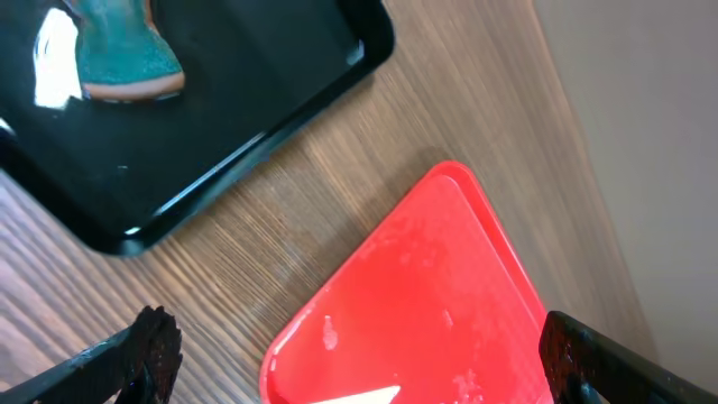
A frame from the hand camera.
Query: How long would a straight line from the teal sponge at [112, 56] to the red tray at [426, 293] be in m?
Result: 0.331 metres
Query: Guess how far point [286, 121] is from the lens. I need it in m.
Result: 0.290 metres
Query: What depth would a depth sensor at the camera report for the red tray at [426, 293] in m?
Result: 0.386 metres
